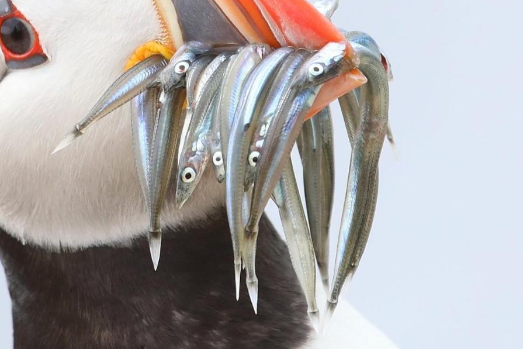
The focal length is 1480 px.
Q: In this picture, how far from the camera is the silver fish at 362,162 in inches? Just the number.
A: 10.4
